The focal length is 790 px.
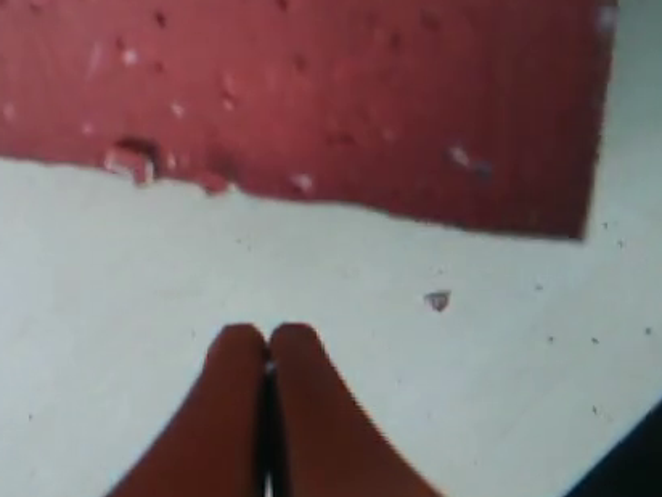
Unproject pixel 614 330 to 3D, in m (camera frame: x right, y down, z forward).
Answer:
(0.073, 0.021, 0.217)

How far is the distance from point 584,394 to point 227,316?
9.9 cm

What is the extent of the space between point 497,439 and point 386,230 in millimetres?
65

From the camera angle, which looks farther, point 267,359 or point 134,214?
point 134,214

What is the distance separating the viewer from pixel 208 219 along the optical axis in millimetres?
176

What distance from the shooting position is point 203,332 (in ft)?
0.598

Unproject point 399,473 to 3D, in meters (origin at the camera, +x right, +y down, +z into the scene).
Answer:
(0.006, 0.022, 0.080)

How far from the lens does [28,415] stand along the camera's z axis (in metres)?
0.176

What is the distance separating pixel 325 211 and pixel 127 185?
4.6cm

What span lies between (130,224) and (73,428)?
49 mm

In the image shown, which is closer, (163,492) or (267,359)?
(163,492)

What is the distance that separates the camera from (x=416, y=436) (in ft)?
0.679

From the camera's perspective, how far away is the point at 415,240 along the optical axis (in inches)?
7.58

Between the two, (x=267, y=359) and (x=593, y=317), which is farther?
(x=593, y=317)

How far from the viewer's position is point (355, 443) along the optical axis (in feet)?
0.281

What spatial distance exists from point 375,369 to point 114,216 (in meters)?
0.074

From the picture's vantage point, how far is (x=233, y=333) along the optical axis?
0.112 m

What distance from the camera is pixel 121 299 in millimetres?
175

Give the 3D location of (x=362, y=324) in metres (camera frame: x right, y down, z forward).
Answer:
(0.007, 0.018, 0.194)

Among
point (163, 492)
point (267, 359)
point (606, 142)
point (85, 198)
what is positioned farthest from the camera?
point (606, 142)

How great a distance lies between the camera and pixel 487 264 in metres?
0.200

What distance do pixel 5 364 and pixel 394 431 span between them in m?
0.095

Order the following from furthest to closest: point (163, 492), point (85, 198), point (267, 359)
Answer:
point (85, 198) > point (267, 359) > point (163, 492)
